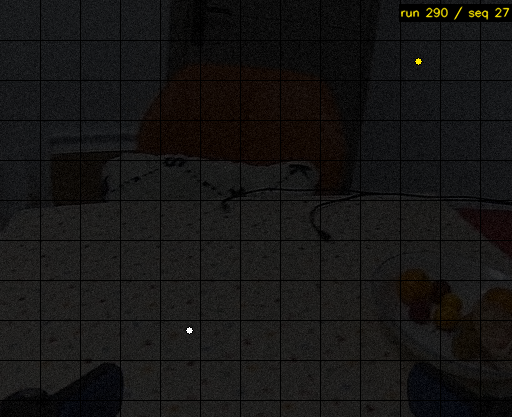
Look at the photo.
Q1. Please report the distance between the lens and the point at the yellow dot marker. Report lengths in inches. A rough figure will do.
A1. About 62 inches from the camera.

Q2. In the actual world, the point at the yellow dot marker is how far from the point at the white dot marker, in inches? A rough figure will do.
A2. Around 60 inches.

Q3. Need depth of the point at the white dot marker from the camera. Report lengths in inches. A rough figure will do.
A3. Roughly 16 inches.

